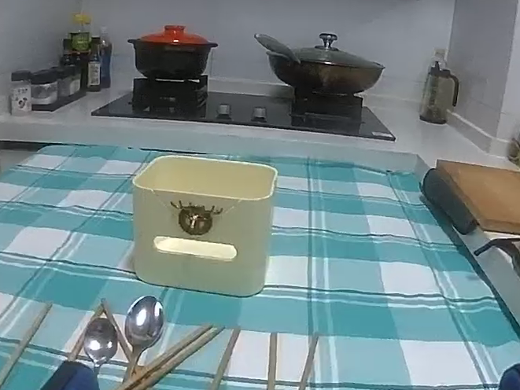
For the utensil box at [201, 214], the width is 0.158 m.
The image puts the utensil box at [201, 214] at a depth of 0.520 m.
